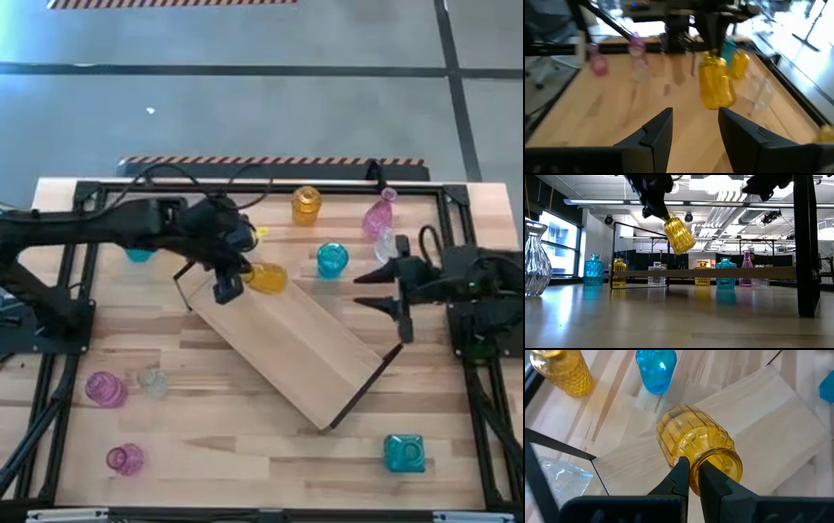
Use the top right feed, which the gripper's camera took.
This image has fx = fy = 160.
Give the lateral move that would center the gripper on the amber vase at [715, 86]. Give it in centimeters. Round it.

5 cm right

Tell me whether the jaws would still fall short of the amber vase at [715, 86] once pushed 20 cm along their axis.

no

